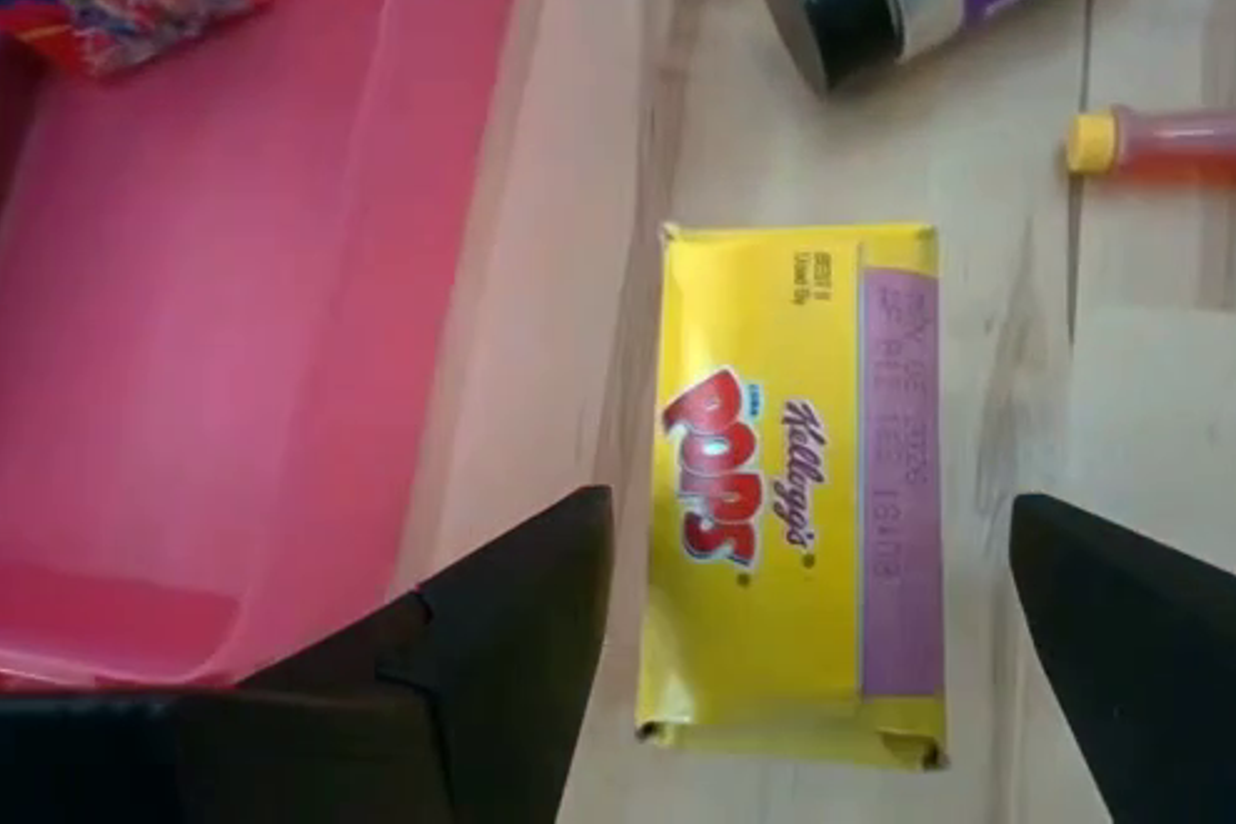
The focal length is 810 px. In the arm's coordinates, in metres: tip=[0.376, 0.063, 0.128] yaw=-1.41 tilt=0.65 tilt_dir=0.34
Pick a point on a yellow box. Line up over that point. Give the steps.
Yellow box: at (792, 645)
Spot straight below the gripper: (815, 524)
Offset right in the image: about -0.004 m
Offset up in the image: about -0.016 m
Image right, in the arm's axes = (cos(yaw), sin(yaw)) = (cos(-1.41), sin(-1.41)) = (0.160, -0.987)
Image up, in the arm's axes = (-sin(yaw), cos(yaw)) = (0.987, 0.160)
Move = offset right * image right + offset up * image up = -0.004 * (0.160, -0.987) + (-0.016) * (0.987, 0.160) = (-0.016, 0.001) m
Goal = tip + move = (0.376, 0.063) + (-0.016, 0.001) = (0.360, 0.064) m
Length of the move = sqrt((-0.016)^2 + 0.001^2) = 0.016 m
Already lined up (within 0.02 m)? 0.016 < 0.02, so yes
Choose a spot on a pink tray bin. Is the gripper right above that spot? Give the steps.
Pink tray bin: at (181, 400)
Spot straight below the gripper: (815, 524)
Offset right in the image: about -0.210 m
Offset up in the image: about 0.056 m
Image right, in the arm's axes = (cos(yaw), sin(yaw)) = (cos(-1.41), sin(-1.41)) = (0.160, -0.987)
Image up, in the arm's axes = (-sin(yaw), cos(yaw)) = (0.987, 0.160)
Move = offset right * image right + offset up * image up = -0.210 * (0.160, -0.987) + 0.056 * (0.987, 0.160) = (0.022, 0.216) m
Goal = tip + move = (0.376, 0.063) + (0.022, 0.216) = (0.398, 0.279) m
Length of the move = sqrt(0.022^2 + 0.216^2) = 0.217 m
Lined up (within 0.02 m)? 0.217 >= 0.02, so no
